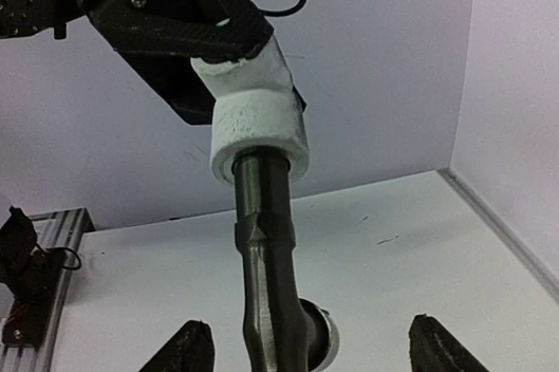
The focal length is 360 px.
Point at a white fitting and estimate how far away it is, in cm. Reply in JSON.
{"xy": [257, 110], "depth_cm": 12.6}
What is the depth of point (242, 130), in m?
0.123
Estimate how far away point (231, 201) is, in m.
0.656
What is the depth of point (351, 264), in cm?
51.9
